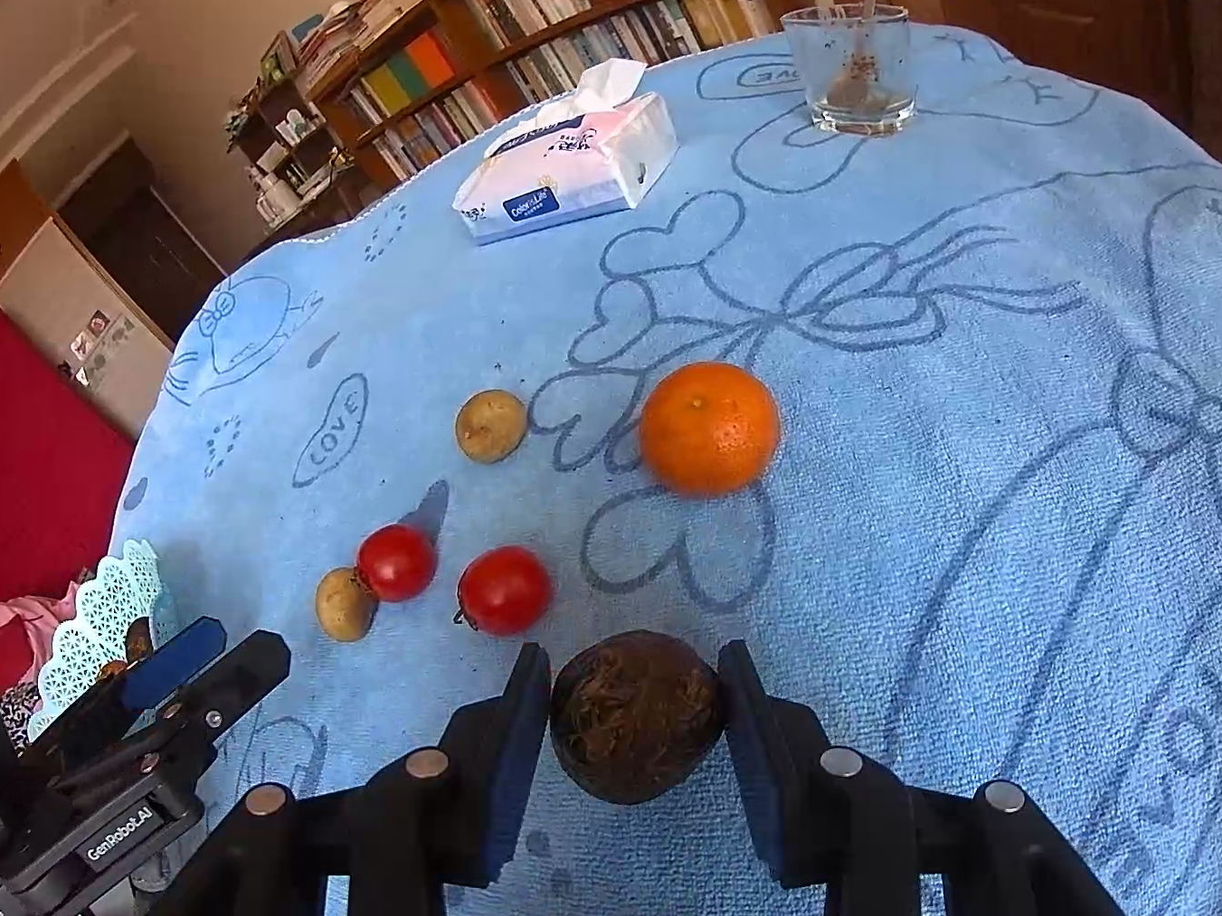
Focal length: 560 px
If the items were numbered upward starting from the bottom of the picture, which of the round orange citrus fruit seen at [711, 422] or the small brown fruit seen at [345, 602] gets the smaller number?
the small brown fruit
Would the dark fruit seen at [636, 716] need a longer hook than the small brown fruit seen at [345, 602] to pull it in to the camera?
no
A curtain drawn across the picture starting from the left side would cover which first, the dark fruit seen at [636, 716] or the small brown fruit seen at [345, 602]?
the small brown fruit
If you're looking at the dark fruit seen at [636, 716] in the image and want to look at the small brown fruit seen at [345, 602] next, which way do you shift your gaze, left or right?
left
